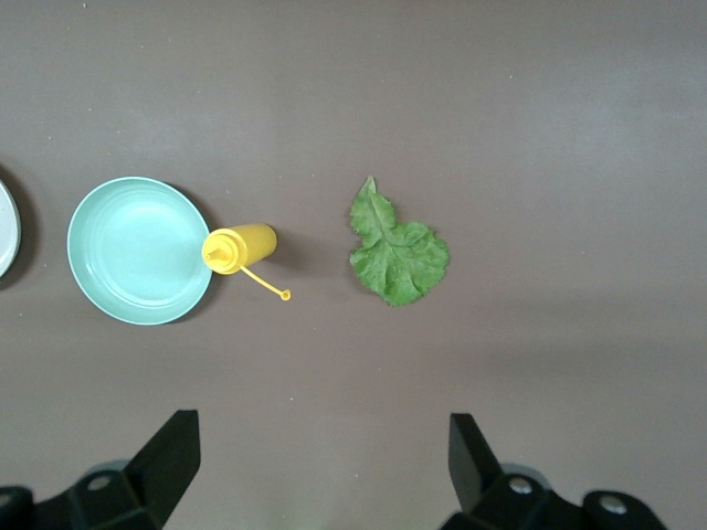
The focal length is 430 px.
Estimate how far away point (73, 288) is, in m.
0.602
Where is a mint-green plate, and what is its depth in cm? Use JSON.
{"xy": [136, 237], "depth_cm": 57.9}
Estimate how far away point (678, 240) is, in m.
0.550
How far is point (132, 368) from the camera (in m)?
0.617
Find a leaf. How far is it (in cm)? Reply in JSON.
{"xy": [401, 260], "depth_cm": 56.5}
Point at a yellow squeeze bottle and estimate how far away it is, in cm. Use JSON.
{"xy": [232, 248], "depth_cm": 42.8}
